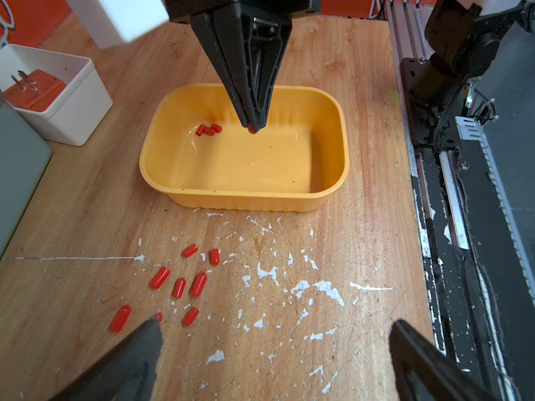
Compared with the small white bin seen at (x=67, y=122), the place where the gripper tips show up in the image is lower.
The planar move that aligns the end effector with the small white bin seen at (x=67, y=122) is 28.4 centimeters to the left and 3.2 centimeters up.
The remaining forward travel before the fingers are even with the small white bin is 26.8 centimeters.
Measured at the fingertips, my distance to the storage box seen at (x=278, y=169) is 26.1 centimeters.
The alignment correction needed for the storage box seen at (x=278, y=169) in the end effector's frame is 1.0 centimeters to the right and 2.9 centimeters down.
